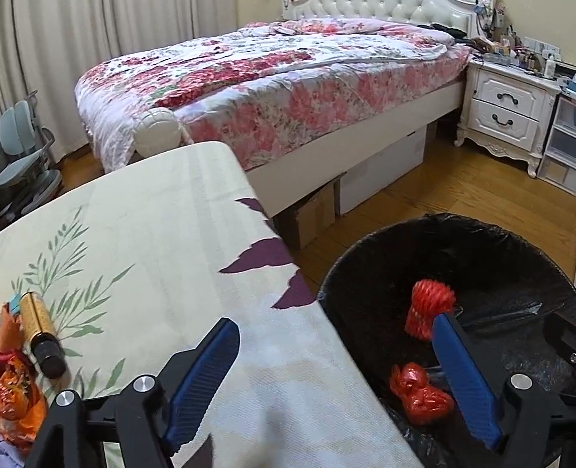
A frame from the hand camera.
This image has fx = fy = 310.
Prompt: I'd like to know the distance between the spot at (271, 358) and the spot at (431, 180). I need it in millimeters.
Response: About 1443 millimeters

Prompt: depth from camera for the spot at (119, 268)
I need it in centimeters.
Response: About 20.8 centimeters

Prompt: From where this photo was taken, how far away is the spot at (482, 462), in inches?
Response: About 5.9 inches

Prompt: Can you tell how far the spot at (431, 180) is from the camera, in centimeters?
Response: About 136.7 centimeters

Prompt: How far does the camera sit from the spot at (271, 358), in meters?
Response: About 0.150 meters

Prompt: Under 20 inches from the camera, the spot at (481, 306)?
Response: Yes

